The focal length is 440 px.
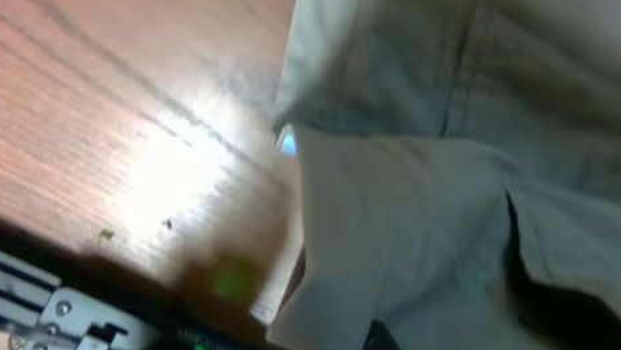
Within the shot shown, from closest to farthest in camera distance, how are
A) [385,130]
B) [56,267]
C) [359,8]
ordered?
[359,8] → [385,130] → [56,267]

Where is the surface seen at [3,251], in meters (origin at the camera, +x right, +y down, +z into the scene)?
(-0.194, 0.049, 0.291)

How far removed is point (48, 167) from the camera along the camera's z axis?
0.29m

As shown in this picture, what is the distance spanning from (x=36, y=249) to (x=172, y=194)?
101 millimetres

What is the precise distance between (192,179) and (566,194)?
0.25 meters

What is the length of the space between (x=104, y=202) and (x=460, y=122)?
238 millimetres

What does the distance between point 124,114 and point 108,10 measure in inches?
2.33

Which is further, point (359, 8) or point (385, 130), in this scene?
point (385, 130)

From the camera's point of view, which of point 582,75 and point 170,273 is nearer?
point 582,75

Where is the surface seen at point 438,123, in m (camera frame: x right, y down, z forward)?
(0.083, -0.033, 0.275)

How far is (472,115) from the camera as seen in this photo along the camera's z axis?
273 mm

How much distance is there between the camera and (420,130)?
0.28 metres

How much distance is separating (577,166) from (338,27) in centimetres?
18.5

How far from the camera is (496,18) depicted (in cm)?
25.6

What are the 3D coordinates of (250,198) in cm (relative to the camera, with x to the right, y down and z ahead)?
(-3.9, 1.6, 29.6)

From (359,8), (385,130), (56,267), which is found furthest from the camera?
(56,267)

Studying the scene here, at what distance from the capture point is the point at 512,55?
263mm

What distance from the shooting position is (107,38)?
10.29 inches

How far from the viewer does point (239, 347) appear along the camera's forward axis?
1.066ft

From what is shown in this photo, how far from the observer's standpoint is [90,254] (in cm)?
31.1

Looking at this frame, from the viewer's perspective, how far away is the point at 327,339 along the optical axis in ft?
0.26

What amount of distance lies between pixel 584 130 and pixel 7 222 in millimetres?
389

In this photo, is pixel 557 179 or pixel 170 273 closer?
pixel 557 179
